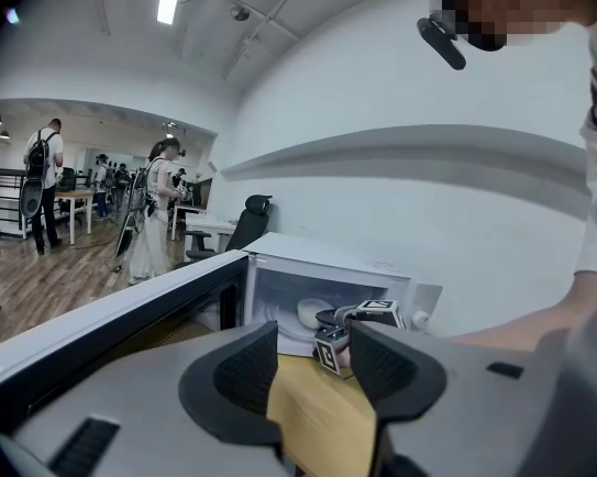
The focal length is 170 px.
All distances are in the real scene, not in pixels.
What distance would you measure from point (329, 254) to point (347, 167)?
67.1 cm

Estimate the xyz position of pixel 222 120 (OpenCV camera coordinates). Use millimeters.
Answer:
(-1401, -2103, 2522)

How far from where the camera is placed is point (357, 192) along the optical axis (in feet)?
2.67

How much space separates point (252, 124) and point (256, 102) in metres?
0.42

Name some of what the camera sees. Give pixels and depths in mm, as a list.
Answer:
- bowl [307,312]: 418 mm

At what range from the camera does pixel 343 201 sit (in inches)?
34.72

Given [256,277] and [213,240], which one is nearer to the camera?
[256,277]

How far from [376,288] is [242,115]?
301.7cm

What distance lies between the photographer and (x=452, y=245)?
463 millimetres

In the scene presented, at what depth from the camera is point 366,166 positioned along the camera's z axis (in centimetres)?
77.9

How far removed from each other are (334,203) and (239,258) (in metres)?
0.76

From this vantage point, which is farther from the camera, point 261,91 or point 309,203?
point 261,91

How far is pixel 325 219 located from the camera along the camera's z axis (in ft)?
3.20

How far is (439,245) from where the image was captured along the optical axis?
502mm

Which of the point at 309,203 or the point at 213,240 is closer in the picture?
the point at 309,203

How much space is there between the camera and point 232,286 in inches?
10.55

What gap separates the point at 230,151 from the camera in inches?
93.47

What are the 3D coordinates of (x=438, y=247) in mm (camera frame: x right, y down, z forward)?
(530, 35, 505)
